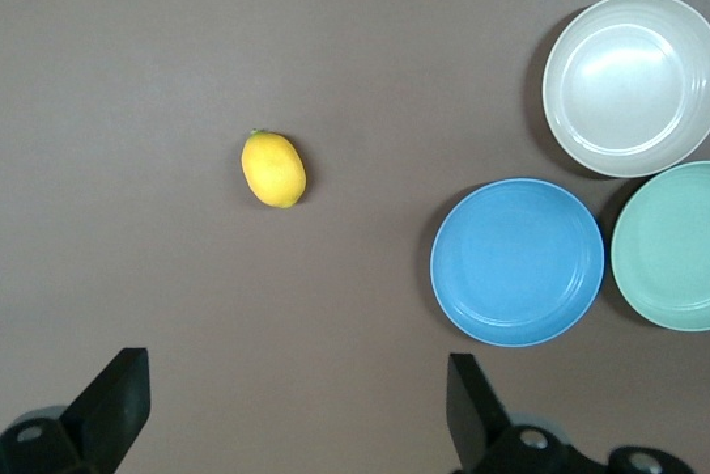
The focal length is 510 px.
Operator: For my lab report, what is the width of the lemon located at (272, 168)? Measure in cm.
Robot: About 6.2 cm.
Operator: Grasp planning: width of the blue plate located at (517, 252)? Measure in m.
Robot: About 0.196 m.
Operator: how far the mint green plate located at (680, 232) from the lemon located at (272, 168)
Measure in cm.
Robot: About 47.2 cm.
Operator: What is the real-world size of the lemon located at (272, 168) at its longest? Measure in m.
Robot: About 0.088 m.
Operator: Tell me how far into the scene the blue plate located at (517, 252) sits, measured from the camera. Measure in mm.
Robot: About 591 mm.
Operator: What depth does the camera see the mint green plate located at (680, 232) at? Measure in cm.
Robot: About 57.9 cm.
